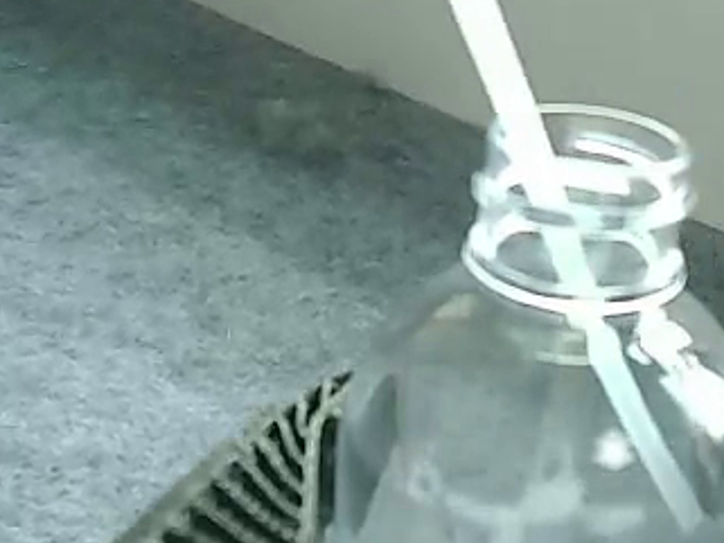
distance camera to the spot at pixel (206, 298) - 35cm
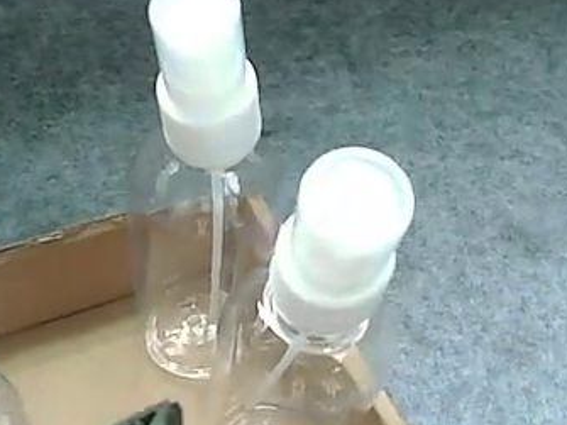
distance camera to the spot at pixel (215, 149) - 17cm
